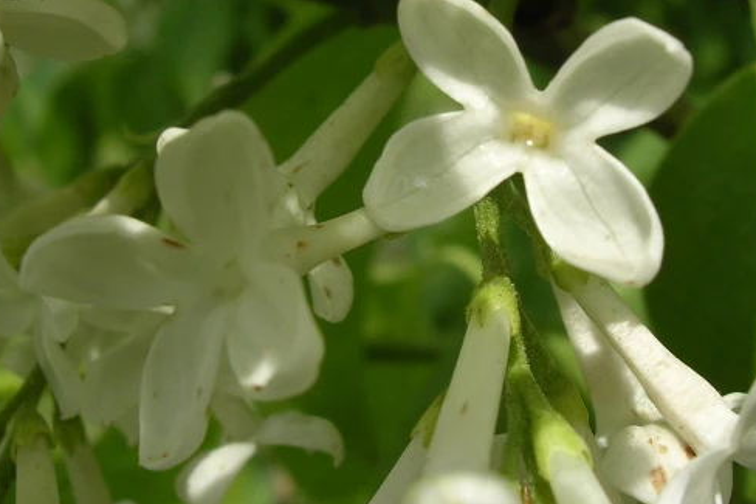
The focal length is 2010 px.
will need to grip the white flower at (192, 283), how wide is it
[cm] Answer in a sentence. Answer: The white flower at (192, 283) is approximately 2.0 cm in width.
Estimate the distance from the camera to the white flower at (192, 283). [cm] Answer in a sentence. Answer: The camera sees the white flower at (192, 283) at a depth of 13.1 cm.
